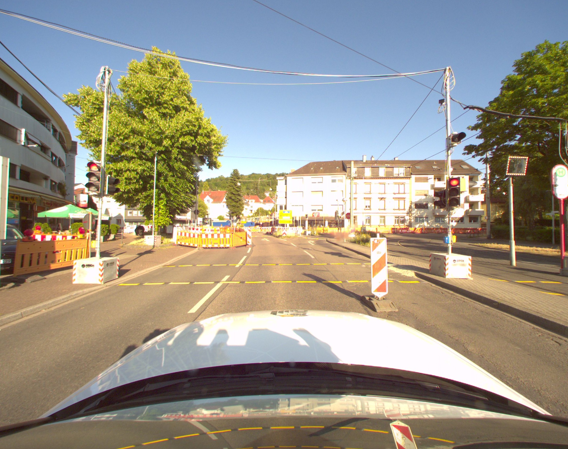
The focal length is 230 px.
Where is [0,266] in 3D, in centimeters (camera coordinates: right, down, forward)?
(-659, 96, 537)

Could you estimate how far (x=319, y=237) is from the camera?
27097 millimetres

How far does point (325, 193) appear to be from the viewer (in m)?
48.3

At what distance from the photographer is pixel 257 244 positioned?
62.1 feet

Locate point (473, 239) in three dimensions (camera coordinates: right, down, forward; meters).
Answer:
(21.23, 1.68, 25.26)

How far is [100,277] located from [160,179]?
39.0 feet

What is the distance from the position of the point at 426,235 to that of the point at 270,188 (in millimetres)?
27486

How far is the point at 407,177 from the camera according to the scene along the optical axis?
153 ft

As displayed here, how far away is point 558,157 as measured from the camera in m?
12.0

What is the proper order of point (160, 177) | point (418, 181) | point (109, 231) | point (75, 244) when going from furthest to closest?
point (418, 181)
point (109, 231)
point (160, 177)
point (75, 244)

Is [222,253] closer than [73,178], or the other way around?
[222,253]

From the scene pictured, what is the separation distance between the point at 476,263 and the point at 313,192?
40.3 m

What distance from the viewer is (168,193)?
16.8 m

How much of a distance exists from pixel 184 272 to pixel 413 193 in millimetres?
49615

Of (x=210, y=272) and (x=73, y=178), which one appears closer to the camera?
(x=210, y=272)

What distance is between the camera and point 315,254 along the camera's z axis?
12.0 meters

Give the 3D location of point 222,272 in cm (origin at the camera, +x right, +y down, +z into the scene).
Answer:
(-205, 156, 753)

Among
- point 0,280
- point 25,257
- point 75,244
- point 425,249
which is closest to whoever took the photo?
point 0,280

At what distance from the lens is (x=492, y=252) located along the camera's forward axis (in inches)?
554

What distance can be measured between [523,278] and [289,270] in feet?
23.6

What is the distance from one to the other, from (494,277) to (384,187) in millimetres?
43625

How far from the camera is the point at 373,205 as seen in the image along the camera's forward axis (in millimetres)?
47043

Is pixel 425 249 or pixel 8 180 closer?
pixel 8 180
